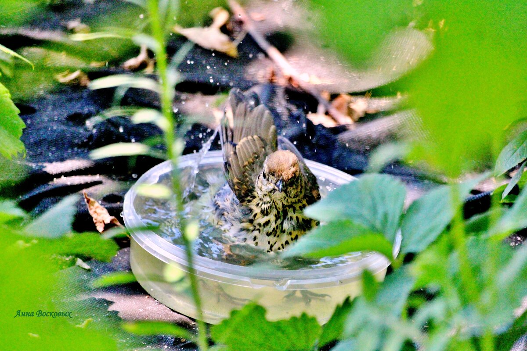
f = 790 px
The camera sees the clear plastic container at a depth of 535 mm.
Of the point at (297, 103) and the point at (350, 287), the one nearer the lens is the point at (350, 287).
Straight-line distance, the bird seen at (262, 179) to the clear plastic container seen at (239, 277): 108 mm.
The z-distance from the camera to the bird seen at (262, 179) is 619 mm.
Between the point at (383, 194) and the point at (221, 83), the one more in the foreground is the point at (383, 194).
